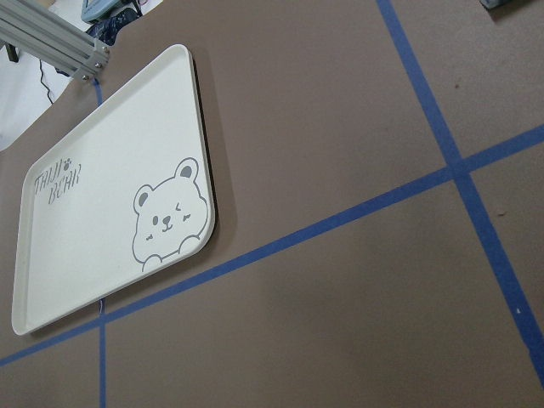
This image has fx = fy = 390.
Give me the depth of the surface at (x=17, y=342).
Approximately 536 mm.
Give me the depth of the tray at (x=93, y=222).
Approximately 494 mm.
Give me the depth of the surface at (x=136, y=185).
Approximately 460 mm.
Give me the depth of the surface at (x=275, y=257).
Approximately 323 mm.
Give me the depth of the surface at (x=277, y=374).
Approximately 296 mm.
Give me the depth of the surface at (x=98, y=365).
Approximately 422 mm.
